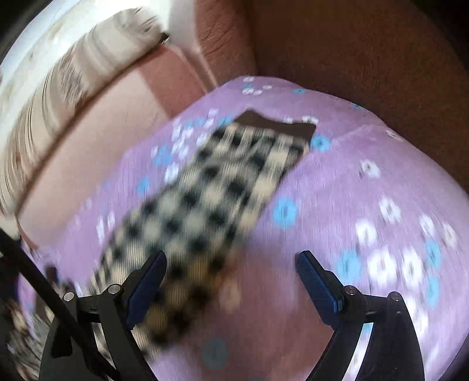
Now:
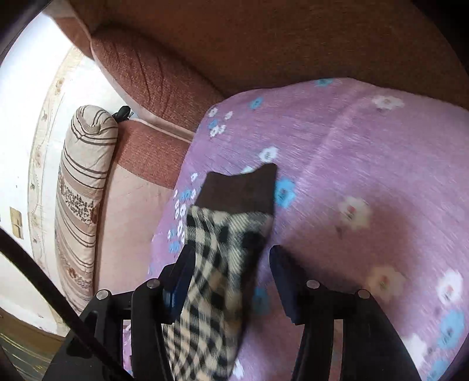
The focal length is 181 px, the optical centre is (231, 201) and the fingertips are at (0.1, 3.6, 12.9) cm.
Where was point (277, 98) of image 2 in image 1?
[319, 97]
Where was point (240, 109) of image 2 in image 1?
[281, 88]
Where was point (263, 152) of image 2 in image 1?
[306, 117]
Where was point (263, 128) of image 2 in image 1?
[304, 106]
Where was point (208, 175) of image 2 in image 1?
[247, 109]
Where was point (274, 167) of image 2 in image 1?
[314, 126]
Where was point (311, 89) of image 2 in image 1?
[347, 105]
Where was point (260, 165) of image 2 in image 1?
[302, 122]
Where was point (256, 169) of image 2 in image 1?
[297, 123]
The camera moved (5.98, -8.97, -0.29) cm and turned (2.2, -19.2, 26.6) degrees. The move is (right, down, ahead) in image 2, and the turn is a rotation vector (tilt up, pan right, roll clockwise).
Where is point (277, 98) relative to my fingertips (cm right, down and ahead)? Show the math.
Same point in image 1: (319, 97)
Lens distortion: too large to triangulate
Depth by eye ~ 17.8 cm
Right of the camera ~ 5.2 cm
Down from the camera ~ -11.7 cm
From the fingertips = (right, down, depth) - fingertips = (5.2, -11.7, 17.8) - (0.1, 3.6, 12.9) = (5.1, -15.3, 4.9) cm
Between the fingers? no
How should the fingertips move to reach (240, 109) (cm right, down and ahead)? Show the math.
Same point in image 1: (281, 88)
Lens distortion: too large to triangulate
Depth by eye ~ 23.4 cm
Right of the camera ~ 1.2 cm
Down from the camera ~ -13.2 cm
From the fingertips = (right, down, depth) - fingertips = (1.2, -13.2, 23.4) - (0.1, 3.6, 12.9) = (1.1, -16.8, 10.5) cm
Between the fingers? no
